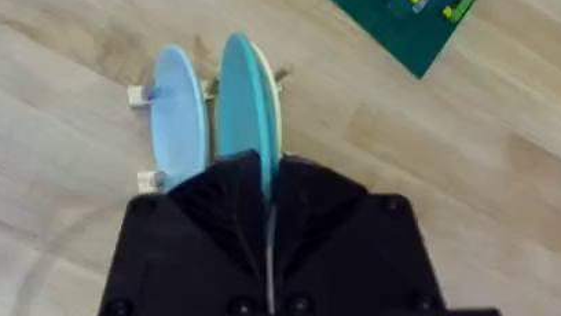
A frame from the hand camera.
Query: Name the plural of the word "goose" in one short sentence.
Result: The plural of "goose" is "geese".
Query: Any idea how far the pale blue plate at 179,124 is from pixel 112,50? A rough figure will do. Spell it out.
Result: one hundred five millimetres
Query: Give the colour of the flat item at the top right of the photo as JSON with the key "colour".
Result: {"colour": "dark green"}
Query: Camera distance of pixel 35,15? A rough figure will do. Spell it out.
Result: three hundred eighty millimetres
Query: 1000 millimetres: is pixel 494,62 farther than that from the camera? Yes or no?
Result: no
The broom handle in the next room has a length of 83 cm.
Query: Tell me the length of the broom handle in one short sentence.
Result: The broom handle is 83 cm long.
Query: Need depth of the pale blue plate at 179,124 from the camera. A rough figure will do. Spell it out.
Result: three hundred forty-five millimetres
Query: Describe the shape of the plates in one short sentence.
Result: The plates are round, though they look like narrow ovals from this angle.
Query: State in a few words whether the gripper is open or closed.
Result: Closed, gripping something
